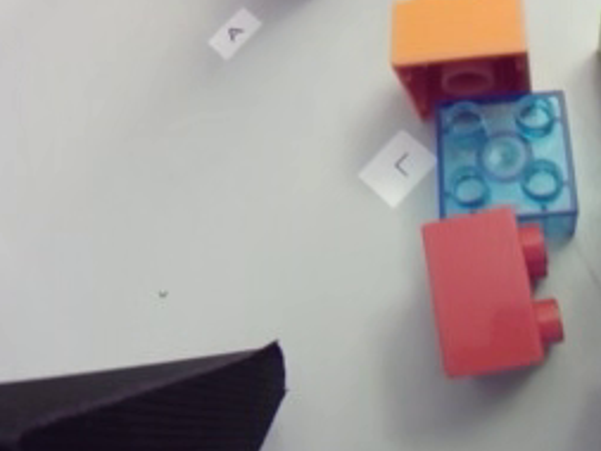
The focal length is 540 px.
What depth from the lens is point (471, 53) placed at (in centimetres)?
11.0

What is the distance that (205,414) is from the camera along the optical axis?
0.266ft

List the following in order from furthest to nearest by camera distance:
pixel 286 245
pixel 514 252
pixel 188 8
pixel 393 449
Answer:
pixel 188 8
pixel 286 245
pixel 393 449
pixel 514 252

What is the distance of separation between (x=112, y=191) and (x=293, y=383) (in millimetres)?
100

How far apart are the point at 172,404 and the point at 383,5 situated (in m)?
0.137

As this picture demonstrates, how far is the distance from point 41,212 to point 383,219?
5.88 inches

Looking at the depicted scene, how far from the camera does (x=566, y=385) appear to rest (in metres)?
0.112

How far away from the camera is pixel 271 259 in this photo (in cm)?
15.5

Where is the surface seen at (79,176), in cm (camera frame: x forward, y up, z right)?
(20.3, 1.9, -9.0)

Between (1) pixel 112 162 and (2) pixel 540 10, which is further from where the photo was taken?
(1) pixel 112 162

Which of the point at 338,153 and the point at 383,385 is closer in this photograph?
the point at 383,385

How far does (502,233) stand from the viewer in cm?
9.8

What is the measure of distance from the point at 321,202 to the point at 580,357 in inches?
3.19

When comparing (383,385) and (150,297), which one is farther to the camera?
(150,297)

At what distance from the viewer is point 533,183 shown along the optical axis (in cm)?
11.0

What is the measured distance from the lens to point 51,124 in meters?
0.223

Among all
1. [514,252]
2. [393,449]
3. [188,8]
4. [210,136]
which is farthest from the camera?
[188,8]

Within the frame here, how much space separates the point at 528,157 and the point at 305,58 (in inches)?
3.35

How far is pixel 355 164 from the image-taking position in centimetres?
15.1

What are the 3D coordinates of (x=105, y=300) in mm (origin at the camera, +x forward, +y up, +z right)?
(181, -26, -70)

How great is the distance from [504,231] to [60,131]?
19.3 cm

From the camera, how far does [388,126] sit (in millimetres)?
149

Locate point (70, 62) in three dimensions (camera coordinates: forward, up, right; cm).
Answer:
(22.9, 7.3, -11.2)
